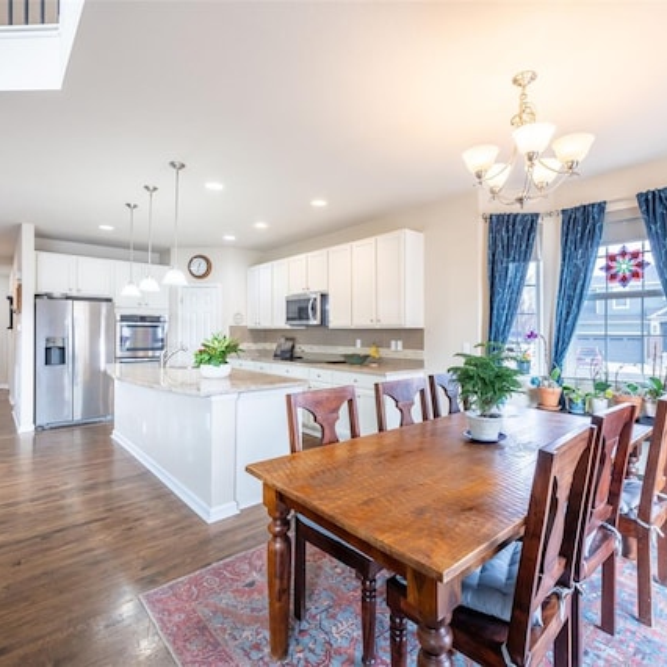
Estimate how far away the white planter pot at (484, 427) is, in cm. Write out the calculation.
Endpoints: (467, 426), (502, 426)
Physical size ≈ 16.3 cm
Size in pixels = 502 − 467 = 35 px
Focal length ≈ 410 px
Depth = focal length × physical size / size in pixels = 410 × 16.3 / 35 = 190.9 cm
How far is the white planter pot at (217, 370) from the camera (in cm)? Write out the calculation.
Endpoints: (198, 371), (232, 369)
Physical size ≈ 26.7 cm
Size in pixels = √((232 − 198)² + (371 − 369)²) = 34 px
Depth = focal length × physical size / size in pixels = 410 × 26.7 / 34 = 322.0 cm
